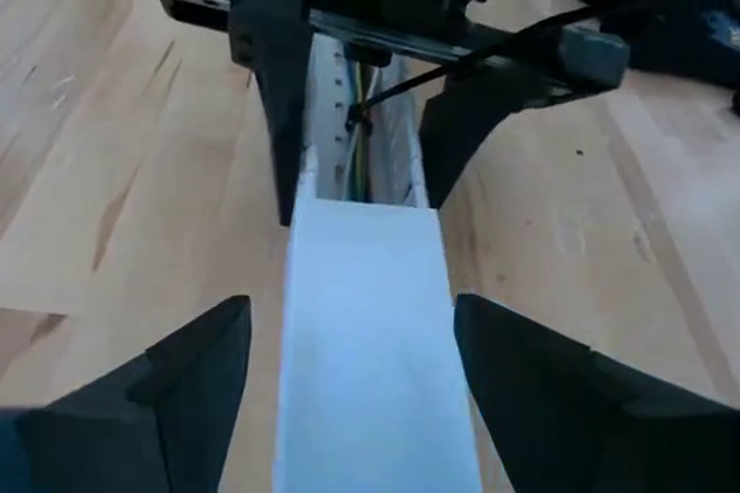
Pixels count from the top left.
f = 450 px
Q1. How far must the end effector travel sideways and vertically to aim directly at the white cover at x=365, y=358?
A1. 4 mm to the right, 17 mm down

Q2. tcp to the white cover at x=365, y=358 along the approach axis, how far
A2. ~9 mm

